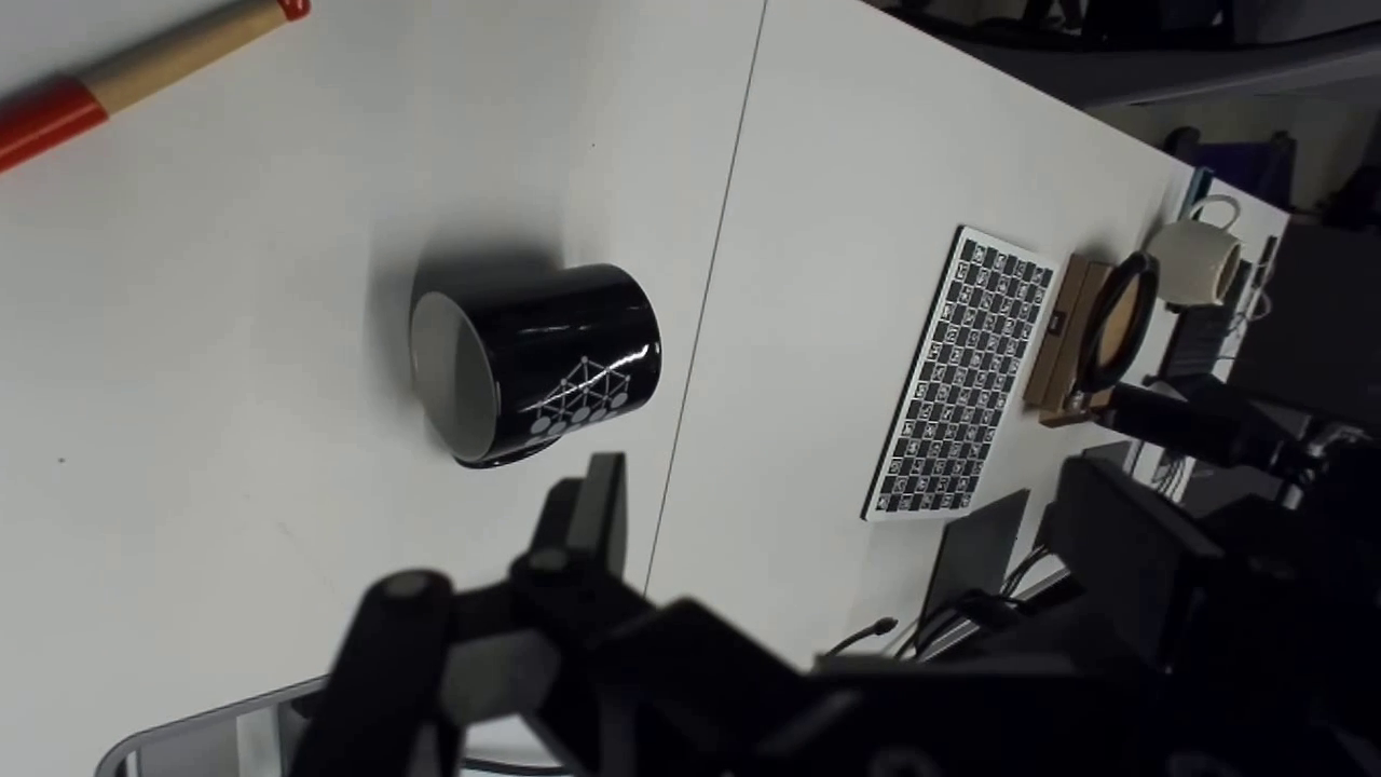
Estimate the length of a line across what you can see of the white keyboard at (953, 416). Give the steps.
Real span ≈ 29.5 cm
Edge pixels: (920, 516), (1012, 244)
Span in pixels = sqrt((1012 - 920)^2 + (516 - 244)^2) = 287 px
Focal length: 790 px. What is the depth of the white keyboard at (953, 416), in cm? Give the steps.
Depth = focal length * real span / span in pixels = 790 * 29.5 / 287 = 81.2 cm
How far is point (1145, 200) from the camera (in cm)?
104.3
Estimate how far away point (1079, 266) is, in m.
0.909
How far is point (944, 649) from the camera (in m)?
1.039
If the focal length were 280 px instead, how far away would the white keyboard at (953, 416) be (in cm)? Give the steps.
Depth = focal length * real span / span in pixels = 280 * 29.5 / 287 = 28.8 cm
